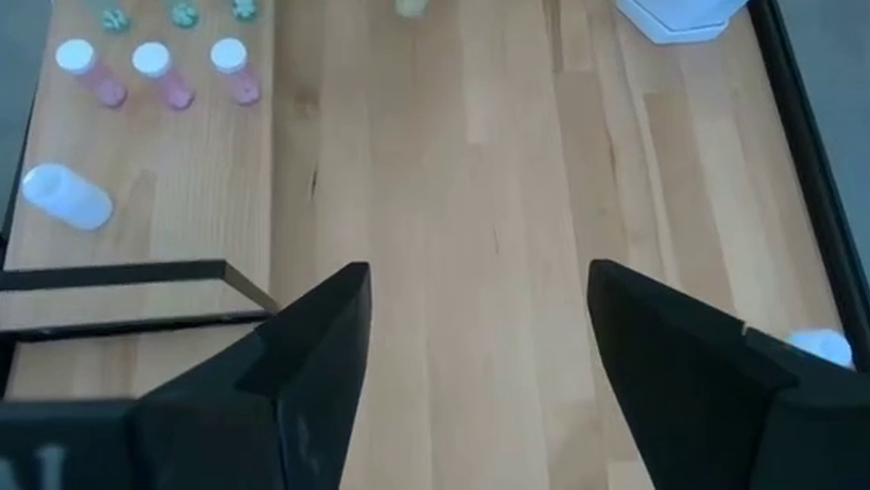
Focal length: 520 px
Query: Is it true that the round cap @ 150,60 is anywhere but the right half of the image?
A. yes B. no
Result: A. yes
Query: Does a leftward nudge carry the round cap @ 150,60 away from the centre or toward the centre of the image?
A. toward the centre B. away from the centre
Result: B. away from the centre
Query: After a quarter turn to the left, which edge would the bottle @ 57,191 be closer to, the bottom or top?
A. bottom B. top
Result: A. bottom
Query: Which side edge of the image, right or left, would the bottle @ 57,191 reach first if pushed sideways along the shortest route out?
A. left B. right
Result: A. left
